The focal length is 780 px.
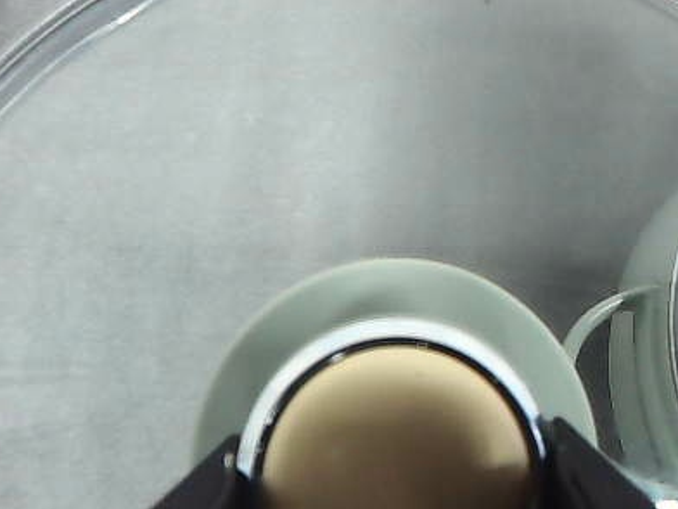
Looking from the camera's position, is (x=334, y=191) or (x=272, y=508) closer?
(x=272, y=508)

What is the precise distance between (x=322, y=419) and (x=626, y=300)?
21.5 cm

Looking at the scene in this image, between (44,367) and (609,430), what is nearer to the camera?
(609,430)

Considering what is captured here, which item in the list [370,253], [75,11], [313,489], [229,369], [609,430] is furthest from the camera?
[370,253]

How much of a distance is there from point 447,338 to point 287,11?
1.349 feet

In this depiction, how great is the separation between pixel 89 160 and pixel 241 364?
389 millimetres

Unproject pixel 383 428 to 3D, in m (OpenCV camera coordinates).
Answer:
(0.006, 0.024, 0.109)

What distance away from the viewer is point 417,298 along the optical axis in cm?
12.2

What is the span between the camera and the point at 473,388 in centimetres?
10.9

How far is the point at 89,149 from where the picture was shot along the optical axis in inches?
19.25

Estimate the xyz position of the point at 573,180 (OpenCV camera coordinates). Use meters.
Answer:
(0.128, -0.040, 0.420)

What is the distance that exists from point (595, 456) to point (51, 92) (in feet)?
1.53

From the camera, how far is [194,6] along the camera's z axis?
0.50 metres

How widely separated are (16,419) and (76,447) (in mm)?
40

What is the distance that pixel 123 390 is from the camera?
0.44 metres

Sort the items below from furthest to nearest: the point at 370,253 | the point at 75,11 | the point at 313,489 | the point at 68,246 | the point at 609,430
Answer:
the point at 68,246
the point at 370,253
the point at 609,430
the point at 75,11
the point at 313,489

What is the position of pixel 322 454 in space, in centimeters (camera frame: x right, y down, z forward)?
(-0.2, 2.8, 10.9)

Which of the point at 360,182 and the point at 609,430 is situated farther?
the point at 360,182

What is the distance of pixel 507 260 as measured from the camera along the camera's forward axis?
1.364ft

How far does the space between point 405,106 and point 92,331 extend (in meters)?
0.22

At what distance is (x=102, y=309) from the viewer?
1.508ft

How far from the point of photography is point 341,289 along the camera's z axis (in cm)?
12.5

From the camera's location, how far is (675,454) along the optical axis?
267 millimetres
